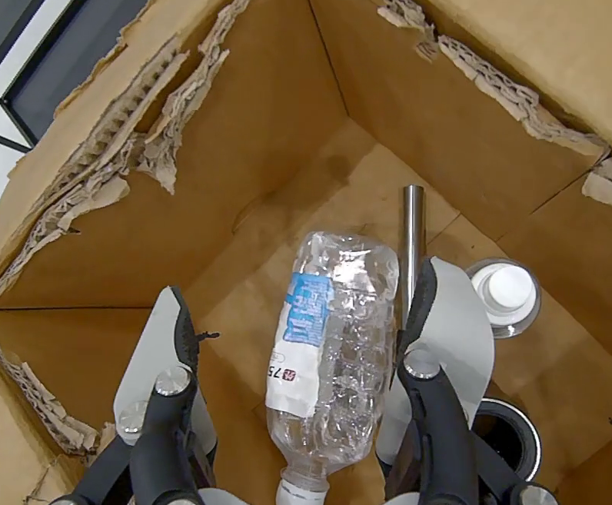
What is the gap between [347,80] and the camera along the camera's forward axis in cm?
22.9

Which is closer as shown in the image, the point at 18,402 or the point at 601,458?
the point at 18,402

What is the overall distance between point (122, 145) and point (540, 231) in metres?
0.201

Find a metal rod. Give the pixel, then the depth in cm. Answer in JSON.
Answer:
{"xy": [411, 220], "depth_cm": 26.1}

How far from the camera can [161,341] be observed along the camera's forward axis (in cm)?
10.0

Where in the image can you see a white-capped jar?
[503,294]

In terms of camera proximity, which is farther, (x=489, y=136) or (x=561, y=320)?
(x=561, y=320)

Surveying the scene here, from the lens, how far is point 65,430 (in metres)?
0.162

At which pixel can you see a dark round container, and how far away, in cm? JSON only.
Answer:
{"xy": [507, 425], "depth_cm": 17.8}

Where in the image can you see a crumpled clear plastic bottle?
[325,373]

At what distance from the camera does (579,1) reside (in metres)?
0.112

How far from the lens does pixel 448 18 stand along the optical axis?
12.5cm

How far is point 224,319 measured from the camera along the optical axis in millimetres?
304

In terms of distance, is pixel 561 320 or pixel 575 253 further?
pixel 561 320

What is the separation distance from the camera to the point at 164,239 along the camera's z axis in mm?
236

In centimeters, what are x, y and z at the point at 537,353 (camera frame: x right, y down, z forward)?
(15.4, 7.0, 23.6)

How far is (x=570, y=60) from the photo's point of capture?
0.110 m

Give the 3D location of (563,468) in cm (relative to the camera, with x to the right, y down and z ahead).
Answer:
(16.9, 14.4, 22.0)

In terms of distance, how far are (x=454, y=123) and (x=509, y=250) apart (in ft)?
0.378

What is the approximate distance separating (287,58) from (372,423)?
8.65 inches

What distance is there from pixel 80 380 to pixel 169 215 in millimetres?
100
